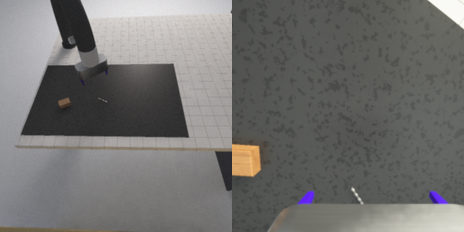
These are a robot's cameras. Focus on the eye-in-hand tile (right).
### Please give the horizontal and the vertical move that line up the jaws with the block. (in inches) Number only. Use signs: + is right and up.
[-6.4, +0.5]

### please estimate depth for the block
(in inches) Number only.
8.2

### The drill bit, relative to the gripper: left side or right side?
left

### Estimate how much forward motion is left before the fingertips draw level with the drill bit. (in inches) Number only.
2.8

